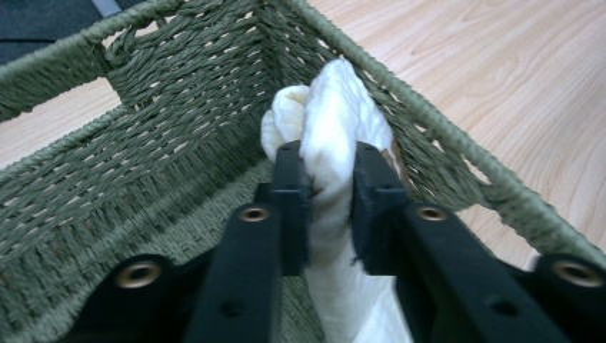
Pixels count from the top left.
[request] What's the distance from my viewpoint to pixel (22, 286) (inches)? Round it. Format: JSON
[reply] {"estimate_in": 7}
[request] What's the camera's distance to pixel (193, 206) (inches)? Round it. Format: JSON
[reply] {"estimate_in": 8}
[request] Would you say pixel (82, 45) sits under 9 inches away from the camera? Format: JSON
[reply] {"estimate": true}
[request] Is it the case that pixel (592, 165) lies farther from the camera than pixel (152, 103)? Format: JSON
[reply] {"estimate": true}
